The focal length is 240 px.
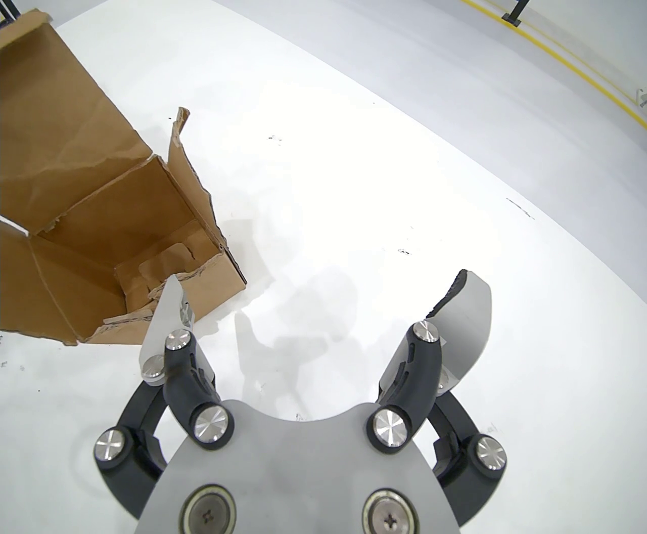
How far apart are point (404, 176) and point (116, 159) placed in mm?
238

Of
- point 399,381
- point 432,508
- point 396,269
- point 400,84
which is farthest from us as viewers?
point 400,84

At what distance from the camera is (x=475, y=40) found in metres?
1.364

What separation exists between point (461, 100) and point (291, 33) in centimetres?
99.1

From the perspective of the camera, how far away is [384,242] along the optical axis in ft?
0.730

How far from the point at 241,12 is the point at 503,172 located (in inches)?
65.56

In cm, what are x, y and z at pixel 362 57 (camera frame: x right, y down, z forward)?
(31.8, -110.8, 123.9)

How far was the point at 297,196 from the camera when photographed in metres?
0.232

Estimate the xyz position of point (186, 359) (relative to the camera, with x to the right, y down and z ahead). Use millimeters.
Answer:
(-36, 30, 75)

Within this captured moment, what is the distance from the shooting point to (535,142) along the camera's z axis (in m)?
1.142

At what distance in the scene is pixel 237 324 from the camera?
19.6cm

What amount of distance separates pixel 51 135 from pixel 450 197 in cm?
30.3

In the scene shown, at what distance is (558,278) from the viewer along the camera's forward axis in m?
0.219

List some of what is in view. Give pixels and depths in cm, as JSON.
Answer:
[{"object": "carton", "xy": [100, 212], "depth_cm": 15.1}]

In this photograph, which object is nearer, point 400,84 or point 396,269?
point 396,269

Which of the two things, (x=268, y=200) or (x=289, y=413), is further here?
(x=268, y=200)

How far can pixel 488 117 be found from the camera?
3.840 ft

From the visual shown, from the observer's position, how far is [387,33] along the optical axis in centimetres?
131.5
